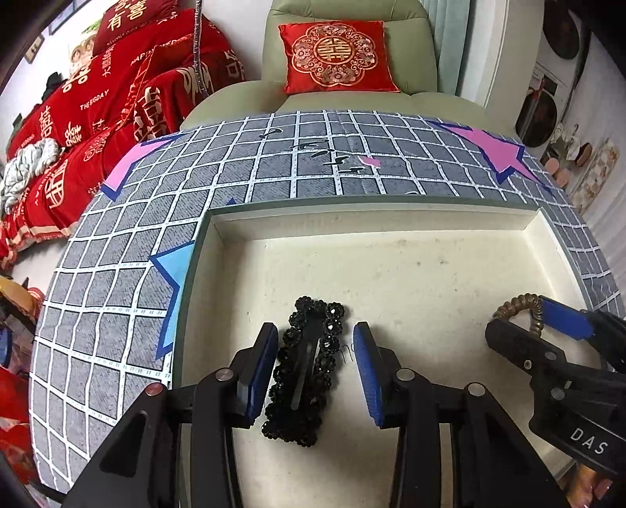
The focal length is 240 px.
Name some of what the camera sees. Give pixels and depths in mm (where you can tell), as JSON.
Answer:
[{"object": "green armchair", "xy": [348, 51]}, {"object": "cream tray", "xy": [391, 218], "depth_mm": 159}, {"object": "black beaded hair clip", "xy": [305, 371], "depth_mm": 109}]

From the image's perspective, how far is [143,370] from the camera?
4.60 inches

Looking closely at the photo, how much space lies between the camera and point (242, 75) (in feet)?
3.213

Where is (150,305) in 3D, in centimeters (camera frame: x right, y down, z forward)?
(-11.9, 2.7, 14.2)

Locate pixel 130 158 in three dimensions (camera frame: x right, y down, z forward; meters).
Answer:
(-0.299, -0.176, 0.274)

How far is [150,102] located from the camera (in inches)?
18.88

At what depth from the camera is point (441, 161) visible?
0.234 meters

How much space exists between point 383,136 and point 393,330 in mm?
238

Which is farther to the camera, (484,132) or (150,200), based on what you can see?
(484,132)

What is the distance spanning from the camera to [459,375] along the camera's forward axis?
0.112 m

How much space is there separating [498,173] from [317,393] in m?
0.327

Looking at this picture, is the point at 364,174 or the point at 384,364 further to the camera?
the point at 364,174

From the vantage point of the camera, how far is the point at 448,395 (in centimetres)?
6.6

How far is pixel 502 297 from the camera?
0.139 m

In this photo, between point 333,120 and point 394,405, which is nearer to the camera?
point 394,405

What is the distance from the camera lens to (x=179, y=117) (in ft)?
1.845

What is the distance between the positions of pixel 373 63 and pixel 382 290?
0.887 metres

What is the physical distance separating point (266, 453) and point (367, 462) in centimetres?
5.2
